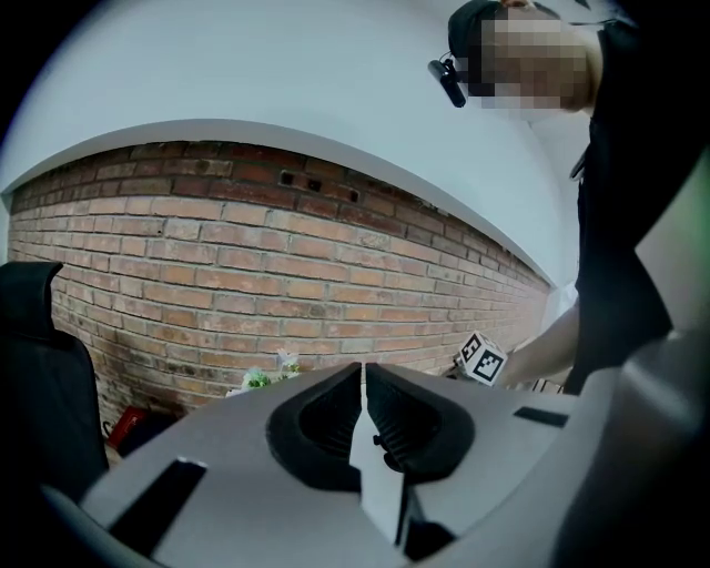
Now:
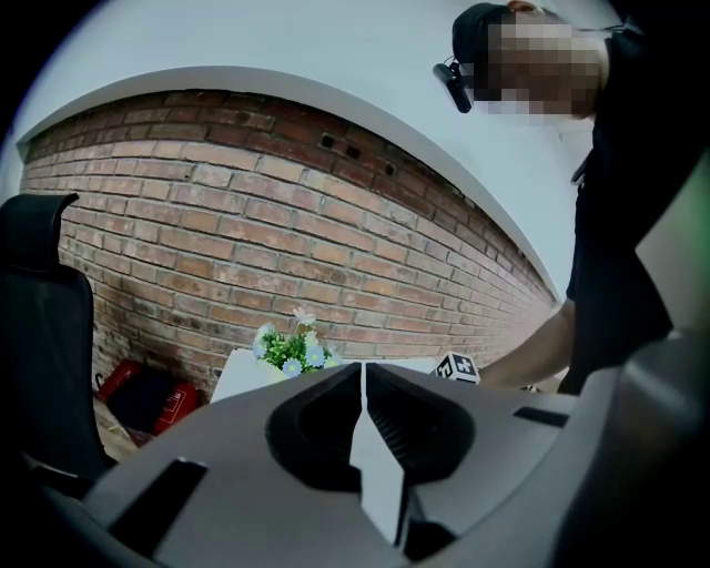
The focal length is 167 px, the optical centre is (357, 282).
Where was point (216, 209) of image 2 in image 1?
[191, 261]
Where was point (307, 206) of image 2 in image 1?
[276, 247]
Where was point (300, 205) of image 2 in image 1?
[268, 247]
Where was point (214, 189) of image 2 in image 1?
[186, 242]
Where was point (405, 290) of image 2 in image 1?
[388, 311]
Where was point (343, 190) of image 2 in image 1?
[309, 225]
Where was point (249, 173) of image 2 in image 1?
[215, 222]
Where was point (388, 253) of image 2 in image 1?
[365, 279]
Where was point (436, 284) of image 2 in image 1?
[420, 300]
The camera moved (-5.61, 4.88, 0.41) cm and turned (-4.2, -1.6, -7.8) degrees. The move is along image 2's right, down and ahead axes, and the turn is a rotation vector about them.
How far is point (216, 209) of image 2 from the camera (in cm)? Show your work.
Same point in image 1: (191, 261)
Lens distortion: too large to triangulate
Estimated depth: about 32.9 cm
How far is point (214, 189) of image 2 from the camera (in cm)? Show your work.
Same point in image 1: (186, 242)
Lens distortion: too large to triangulate
Estimated depth: about 31.3 cm
